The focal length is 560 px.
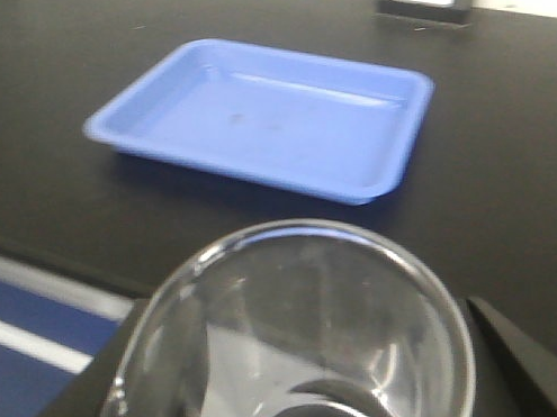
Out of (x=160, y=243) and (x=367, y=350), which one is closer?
(x=367, y=350)

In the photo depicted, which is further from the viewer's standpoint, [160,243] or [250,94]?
[250,94]

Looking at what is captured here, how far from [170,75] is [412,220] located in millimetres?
366

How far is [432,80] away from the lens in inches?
28.31

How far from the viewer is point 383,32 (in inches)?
33.16

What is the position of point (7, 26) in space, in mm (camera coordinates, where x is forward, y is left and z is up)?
(883, 417, 282)

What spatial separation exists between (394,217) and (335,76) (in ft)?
0.83

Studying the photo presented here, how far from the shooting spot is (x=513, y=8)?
2.955 ft

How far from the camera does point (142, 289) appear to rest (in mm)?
460

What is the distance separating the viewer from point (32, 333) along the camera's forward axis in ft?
2.22

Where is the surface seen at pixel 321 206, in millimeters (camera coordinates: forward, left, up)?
(525, -41, 2)

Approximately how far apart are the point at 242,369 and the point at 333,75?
2.018ft

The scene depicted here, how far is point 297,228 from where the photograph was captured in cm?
12.0

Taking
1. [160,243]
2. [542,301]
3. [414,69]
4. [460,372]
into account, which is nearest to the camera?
[460,372]

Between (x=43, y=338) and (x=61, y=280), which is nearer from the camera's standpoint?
(x=61, y=280)

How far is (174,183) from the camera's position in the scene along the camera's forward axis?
55.9cm

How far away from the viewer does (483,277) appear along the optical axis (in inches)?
17.97

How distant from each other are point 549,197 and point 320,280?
48.5 centimetres

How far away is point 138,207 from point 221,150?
0.12 meters

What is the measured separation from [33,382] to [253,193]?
0.44m

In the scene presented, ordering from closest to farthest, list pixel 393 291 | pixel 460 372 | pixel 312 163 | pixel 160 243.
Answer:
pixel 460 372 → pixel 393 291 → pixel 160 243 → pixel 312 163

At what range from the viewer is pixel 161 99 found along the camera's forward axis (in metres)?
0.68

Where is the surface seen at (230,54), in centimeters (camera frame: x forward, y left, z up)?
(73.6, 6.3, 20.4)
